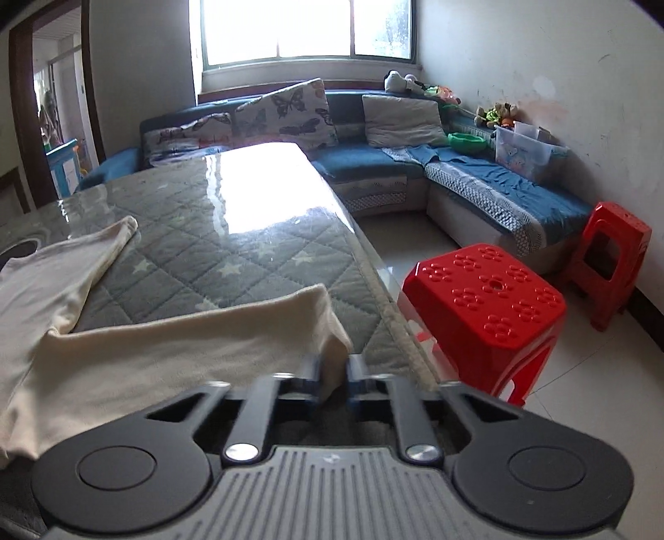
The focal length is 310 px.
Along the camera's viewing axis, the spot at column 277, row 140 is 1.76 m out.
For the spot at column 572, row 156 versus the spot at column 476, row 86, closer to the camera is the spot at column 572, row 156.
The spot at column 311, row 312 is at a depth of 0.19 m.
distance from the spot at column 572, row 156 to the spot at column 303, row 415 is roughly 1.94 m
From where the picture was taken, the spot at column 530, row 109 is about 1.41 m away.
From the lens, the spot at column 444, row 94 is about 1.98 m away.
